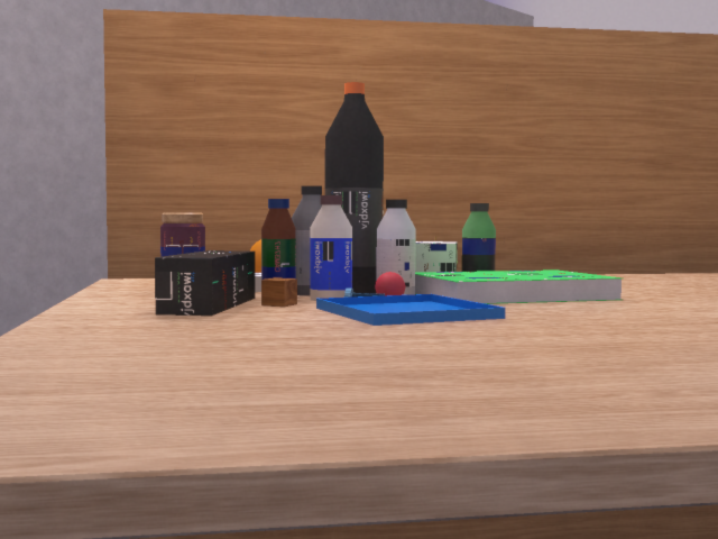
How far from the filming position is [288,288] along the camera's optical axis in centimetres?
98.3

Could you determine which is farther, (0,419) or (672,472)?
(0,419)

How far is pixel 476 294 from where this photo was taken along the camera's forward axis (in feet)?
3.348

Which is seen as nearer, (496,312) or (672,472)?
(672,472)

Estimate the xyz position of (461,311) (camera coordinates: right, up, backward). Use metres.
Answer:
(0.111, -0.046, -0.852)

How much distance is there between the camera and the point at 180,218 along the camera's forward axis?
1.119 m

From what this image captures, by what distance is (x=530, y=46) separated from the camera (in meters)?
1.722

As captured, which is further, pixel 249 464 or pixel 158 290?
pixel 158 290

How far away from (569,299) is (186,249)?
538 mm

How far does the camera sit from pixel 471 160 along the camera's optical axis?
5.622ft

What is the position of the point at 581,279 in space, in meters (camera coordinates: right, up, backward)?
(0.299, -0.013, -1.063)

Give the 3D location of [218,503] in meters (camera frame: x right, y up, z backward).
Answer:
(-0.062, -0.104, -0.345)

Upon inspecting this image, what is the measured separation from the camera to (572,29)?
5.702 ft

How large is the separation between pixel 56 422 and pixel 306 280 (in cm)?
70.7

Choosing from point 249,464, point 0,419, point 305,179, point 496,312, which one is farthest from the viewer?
point 305,179

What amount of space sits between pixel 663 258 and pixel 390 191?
65.5 cm

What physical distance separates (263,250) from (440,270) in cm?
28.8

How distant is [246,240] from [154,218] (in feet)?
0.636

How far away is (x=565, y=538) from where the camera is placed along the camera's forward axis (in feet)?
5.953

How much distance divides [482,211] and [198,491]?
0.967 metres

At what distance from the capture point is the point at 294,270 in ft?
3.594

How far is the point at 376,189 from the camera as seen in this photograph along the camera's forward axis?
115.1 cm

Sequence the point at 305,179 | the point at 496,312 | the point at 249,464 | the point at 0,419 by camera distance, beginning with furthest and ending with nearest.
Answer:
1. the point at 305,179
2. the point at 496,312
3. the point at 0,419
4. the point at 249,464
